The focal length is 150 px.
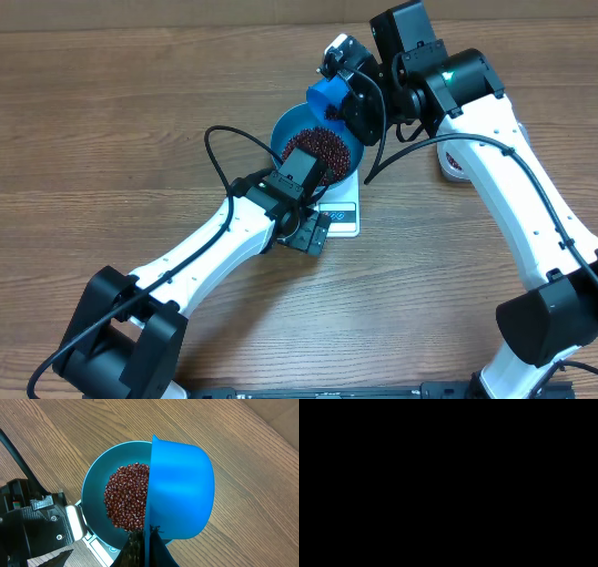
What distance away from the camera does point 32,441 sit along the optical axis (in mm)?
348

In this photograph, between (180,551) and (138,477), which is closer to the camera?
(138,477)

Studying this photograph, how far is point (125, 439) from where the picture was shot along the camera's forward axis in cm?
34.8

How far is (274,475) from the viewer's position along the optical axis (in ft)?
1.094

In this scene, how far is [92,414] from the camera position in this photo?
35.8 centimetres

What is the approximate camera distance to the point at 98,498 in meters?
0.264

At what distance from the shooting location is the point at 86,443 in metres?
0.346

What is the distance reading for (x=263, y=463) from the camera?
0.338 m

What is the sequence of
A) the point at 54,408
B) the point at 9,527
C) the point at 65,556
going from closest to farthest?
the point at 9,527, the point at 65,556, the point at 54,408

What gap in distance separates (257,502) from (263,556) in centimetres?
10.9

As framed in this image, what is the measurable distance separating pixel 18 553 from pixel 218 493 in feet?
1.104

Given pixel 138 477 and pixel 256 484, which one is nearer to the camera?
pixel 138 477

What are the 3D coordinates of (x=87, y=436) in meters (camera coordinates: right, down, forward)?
(-0.140, -0.106, 0.349)

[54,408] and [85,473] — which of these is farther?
[54,408]

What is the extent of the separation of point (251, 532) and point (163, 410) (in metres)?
0.333

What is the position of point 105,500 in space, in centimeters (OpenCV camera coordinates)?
(-7.9, 3.2, 27.5)

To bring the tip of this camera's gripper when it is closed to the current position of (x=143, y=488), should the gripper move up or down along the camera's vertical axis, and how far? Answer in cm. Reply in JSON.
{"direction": "up", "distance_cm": 2.4}

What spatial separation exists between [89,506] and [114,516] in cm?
5.2

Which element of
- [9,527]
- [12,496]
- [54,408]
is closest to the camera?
[9,527]

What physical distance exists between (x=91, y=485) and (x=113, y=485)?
43mm

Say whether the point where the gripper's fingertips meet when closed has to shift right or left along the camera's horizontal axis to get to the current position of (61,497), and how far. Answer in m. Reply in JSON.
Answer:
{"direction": "left", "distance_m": 0.095}

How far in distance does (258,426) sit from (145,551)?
0.418m

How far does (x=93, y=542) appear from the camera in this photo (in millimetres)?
298

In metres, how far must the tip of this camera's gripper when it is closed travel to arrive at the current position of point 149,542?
0.020

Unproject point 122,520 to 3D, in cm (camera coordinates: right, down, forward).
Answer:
(-4.6, 6.7, 26.7)

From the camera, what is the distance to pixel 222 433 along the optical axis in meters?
0.350

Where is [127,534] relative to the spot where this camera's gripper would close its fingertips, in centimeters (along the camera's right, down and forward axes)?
(-3.6, 5.6, 16.5)
